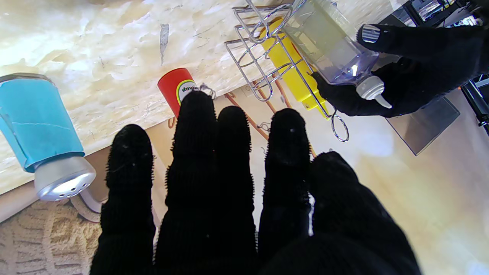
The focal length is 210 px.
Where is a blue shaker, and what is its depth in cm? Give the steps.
Pixel: (42, 129)
Endpoints: (12, 74), (69, 198)
Span in the image = sqrt((69 - 12)^2 + (198 - 74)^2) = 136 px
Real span ≈ 9.9 cm
Depth = focal length * real span / span in the image = 210 * 9.9 / 136 = 15.3 cm
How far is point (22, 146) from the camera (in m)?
0.139
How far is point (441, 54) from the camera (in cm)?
17.5
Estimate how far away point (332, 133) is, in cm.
60.6
